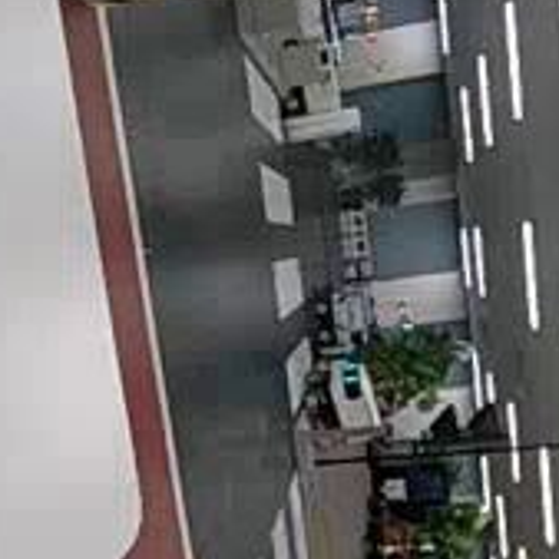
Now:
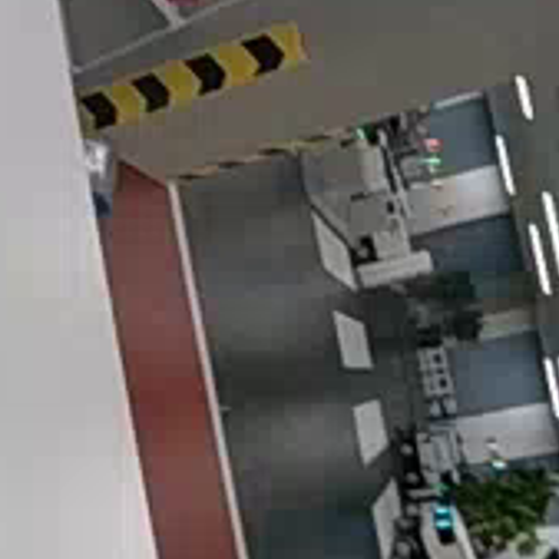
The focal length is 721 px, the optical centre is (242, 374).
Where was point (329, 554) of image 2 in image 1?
[242, 403]
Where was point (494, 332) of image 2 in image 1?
[415, 198]
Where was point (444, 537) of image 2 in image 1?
[351, 392]
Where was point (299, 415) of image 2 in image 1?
[221, 266]
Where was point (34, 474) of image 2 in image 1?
[14, 253]
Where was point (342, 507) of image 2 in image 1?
[257, 361]
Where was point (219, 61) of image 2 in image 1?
out of view
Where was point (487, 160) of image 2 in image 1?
[427, 15]
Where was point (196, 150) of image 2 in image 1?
out of view
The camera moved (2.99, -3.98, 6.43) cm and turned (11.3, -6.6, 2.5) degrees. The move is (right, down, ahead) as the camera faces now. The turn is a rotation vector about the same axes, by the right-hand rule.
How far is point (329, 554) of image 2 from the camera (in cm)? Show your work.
In image 1: (242, 403)
Lens distortion: small
Corrected for the turn = (242, 403) rotated by (-11.3, 6.6, -2.5) degrees = (331, 547)
Disparity in y = 547 - 554 = -7 px, too small to triangulate
Depth ≈ 469.1 cm
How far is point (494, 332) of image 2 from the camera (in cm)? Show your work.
In image 1: (415, 198)
Lens distortion: small
Corrected for the turn = (415, 198) rotated by (-11.3, 6.6, -2.5) degrees = (494, 331)
Disparity in y = 331 - 332 = -1 px, too small to triangulate
Depth ≈ 1307.2 cm
